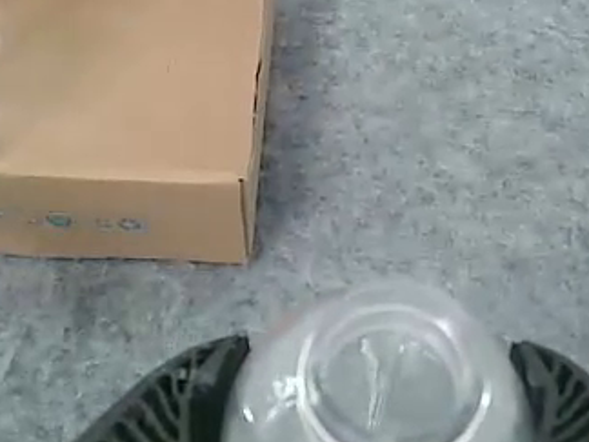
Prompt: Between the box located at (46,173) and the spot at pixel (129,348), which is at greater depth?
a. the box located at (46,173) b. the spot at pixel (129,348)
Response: b.

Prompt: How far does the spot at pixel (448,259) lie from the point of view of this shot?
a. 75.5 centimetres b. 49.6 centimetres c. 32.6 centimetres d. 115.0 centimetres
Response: c.

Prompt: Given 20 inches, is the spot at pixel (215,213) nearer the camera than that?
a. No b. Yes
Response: b.

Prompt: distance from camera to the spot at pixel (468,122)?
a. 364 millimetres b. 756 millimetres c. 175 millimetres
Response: a.

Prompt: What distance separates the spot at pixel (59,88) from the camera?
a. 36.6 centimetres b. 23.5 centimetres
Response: a.

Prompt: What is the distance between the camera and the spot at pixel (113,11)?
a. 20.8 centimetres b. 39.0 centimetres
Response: b.

